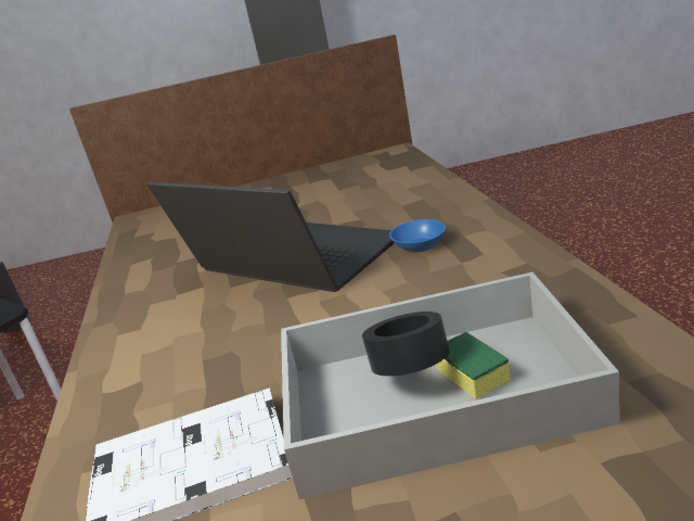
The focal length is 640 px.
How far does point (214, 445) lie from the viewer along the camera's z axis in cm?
80.7

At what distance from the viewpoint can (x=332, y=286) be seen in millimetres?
1151

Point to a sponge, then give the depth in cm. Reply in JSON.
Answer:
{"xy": [474, 365], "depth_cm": 82.2}

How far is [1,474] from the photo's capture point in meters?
2.048

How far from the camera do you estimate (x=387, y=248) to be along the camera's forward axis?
1.281m

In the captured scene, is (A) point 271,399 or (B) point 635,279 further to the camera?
(B) point 635,279

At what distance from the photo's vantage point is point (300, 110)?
1.836 meters

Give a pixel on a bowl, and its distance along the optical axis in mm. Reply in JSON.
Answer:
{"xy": [418, 234], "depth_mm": 1295}

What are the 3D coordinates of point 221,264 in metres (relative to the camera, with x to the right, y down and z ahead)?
(-0.256, 0.008, 1.308)

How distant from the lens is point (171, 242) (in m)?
1.557

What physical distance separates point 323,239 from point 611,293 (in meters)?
0.606

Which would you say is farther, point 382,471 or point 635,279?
point 635,279

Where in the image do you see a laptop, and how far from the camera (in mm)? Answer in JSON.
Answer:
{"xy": [267, 236], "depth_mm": 1143}

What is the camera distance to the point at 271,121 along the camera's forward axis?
1828 mm

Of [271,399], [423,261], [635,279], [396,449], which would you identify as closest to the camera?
[396,449]

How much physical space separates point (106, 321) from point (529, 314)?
790 millimetres

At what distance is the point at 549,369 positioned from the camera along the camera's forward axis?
84.1 cm

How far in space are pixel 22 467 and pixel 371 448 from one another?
5.850 feet

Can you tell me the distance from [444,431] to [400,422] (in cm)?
5.2

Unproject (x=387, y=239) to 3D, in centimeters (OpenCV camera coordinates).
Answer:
(8.3, -4.3, 129.8)
